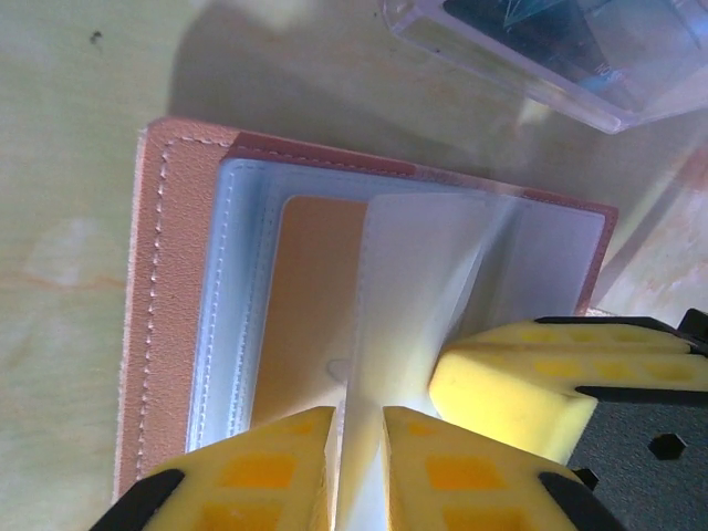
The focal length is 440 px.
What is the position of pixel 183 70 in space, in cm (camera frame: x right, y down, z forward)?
(-2.8, -3.2, 7.1)

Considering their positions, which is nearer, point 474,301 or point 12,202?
point 12,202

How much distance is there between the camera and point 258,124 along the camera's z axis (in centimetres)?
8.1

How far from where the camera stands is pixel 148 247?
77mm

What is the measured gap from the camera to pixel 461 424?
0.11m

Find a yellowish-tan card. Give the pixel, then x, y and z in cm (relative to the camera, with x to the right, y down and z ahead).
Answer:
(315, 310), at (-0.8, 1.0, 9.5)

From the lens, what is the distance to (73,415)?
3.12 inches

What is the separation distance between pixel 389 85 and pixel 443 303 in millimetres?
57

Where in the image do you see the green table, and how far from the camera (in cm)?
(66,144), 6.6 cm

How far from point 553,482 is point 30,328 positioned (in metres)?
0.09

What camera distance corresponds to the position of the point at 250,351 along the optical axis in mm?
90

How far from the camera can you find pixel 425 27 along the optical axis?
0.09 m

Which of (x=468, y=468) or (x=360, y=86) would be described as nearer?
(x=468, y=468)

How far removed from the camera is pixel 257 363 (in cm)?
9.1

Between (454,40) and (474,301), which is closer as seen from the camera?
(454,40)

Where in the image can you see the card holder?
(155,277)

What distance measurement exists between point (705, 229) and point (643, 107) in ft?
0.49

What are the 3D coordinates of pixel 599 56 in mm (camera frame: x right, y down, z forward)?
(62, -53, 109)

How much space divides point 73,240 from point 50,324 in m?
0.01

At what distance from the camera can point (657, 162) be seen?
0.591ft
